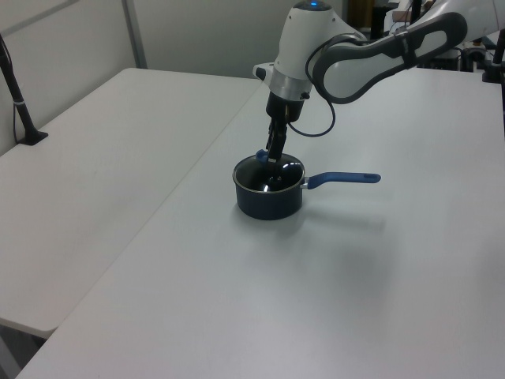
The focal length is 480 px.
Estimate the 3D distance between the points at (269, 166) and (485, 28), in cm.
48.1
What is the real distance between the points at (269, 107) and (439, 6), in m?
0.36
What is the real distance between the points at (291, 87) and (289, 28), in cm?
11.1
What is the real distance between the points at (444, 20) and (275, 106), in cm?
34.9
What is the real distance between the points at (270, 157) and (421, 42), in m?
0.37
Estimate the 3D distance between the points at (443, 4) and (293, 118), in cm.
34.5
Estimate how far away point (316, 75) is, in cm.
84.8
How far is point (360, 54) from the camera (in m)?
0.81
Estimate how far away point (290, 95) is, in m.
0.95
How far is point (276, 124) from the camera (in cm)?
100.2
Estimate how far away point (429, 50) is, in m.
0.79
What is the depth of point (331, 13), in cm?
87.4
